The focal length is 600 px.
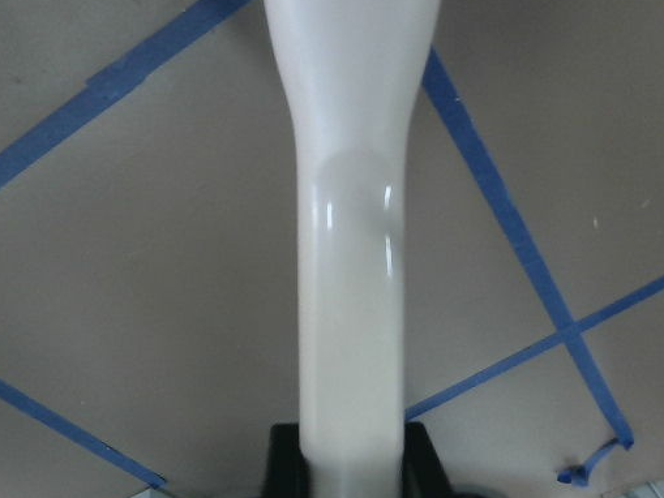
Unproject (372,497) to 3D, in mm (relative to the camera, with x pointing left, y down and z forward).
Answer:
(-9, 53, 131)

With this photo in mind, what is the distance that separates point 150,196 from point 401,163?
14.3 cm

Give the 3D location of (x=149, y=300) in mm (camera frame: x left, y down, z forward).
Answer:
(82, 23, 269)

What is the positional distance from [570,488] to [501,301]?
22.0 cm

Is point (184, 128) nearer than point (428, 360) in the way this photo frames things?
Yes

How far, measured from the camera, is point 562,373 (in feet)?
1.19

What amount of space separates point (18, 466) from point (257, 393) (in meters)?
0.14

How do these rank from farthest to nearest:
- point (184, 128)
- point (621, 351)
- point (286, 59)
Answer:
point (621, 351) → point (184, 128) → point (286, 59)

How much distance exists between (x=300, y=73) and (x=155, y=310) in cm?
18.3

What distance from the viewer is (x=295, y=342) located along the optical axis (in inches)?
11.95

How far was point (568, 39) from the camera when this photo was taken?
23.3 centimetres

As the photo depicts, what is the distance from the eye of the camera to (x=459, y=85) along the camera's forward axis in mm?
237

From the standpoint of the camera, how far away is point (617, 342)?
0.35 metres

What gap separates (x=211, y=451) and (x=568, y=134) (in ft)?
0.82

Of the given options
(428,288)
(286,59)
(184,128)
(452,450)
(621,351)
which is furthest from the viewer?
(452,450)

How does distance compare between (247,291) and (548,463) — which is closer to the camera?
(247,291)

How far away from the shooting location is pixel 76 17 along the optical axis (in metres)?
0.19

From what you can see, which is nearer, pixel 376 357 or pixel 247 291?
pixel 376 357

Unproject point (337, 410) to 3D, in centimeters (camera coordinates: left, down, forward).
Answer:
(-0.1, 3.4, 12.9)

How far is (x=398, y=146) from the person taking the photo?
0.12m

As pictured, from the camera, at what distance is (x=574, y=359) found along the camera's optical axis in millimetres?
355

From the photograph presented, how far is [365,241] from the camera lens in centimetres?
12.2

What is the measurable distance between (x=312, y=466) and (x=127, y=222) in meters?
0.15
